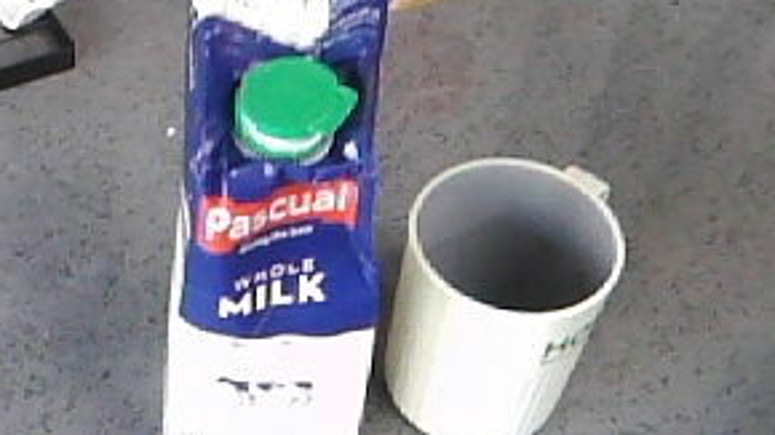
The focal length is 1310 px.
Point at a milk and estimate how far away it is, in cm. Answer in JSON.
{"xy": [271, 233], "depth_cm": 41.4}
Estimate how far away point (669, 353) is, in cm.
58.4
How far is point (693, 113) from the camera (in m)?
0.68
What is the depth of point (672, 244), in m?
0.62
